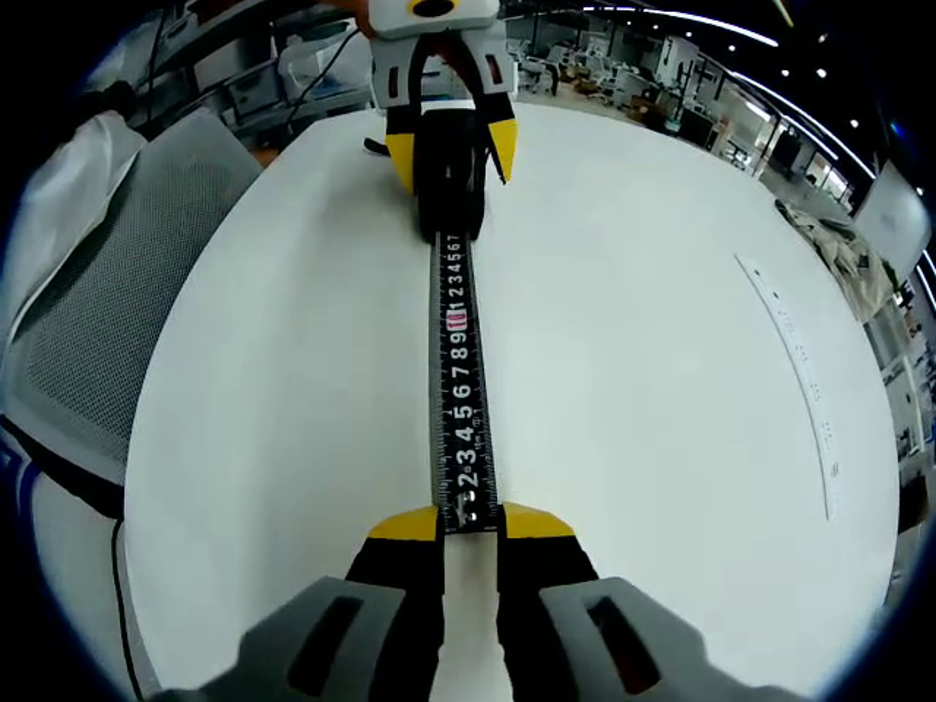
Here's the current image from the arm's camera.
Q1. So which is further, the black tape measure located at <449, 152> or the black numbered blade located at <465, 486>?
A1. the black tape measure

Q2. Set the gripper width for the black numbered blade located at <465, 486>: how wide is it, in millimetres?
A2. 24 mm

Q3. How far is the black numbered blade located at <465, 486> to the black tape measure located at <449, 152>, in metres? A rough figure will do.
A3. 0.18 m

